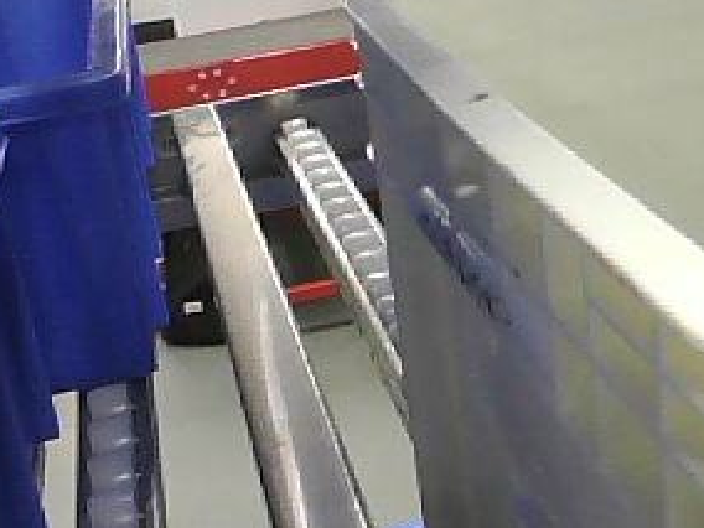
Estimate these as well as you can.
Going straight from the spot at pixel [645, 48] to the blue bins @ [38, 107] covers 316 mm.
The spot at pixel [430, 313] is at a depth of 359 mm.
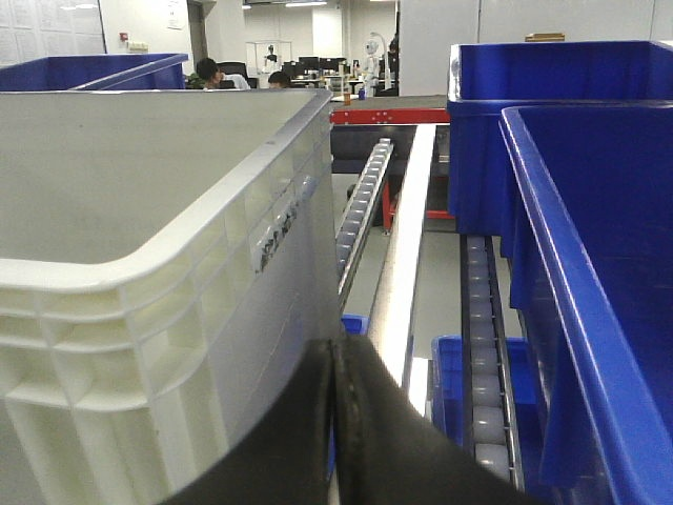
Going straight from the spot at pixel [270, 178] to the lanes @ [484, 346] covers 302 mm.
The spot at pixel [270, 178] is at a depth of 261 mm.
